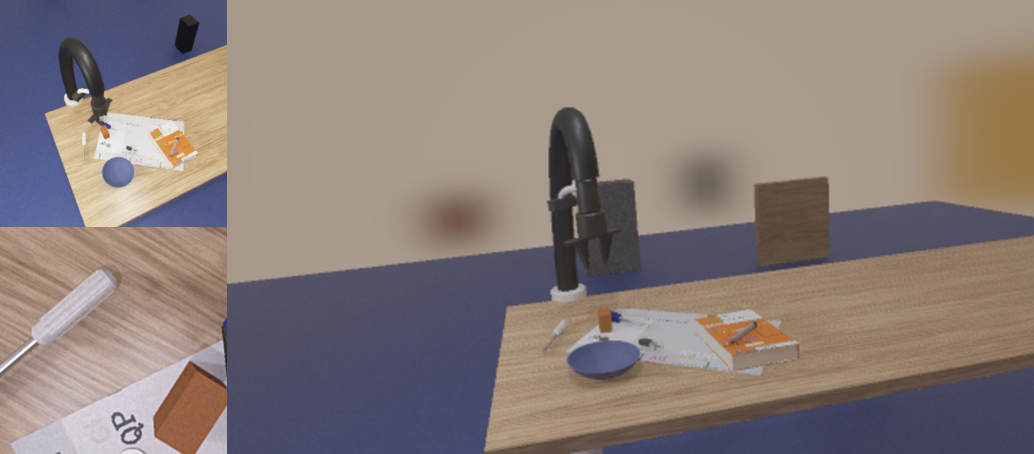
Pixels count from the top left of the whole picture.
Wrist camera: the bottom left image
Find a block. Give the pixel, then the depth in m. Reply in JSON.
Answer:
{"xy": [190, 410], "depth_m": 0.220}

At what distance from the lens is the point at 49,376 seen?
0.27 m

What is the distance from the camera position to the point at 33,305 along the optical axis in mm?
261

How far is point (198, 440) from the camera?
0.22 metres

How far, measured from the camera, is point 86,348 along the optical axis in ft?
0.86

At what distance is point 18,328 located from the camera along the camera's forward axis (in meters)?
0.26
